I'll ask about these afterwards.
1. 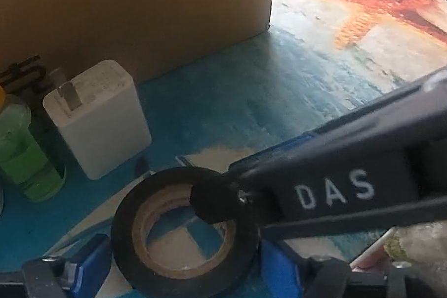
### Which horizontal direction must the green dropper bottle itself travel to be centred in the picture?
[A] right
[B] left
A

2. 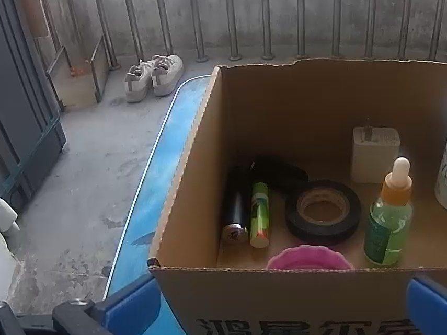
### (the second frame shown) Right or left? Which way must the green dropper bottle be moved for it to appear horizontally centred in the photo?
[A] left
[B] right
A

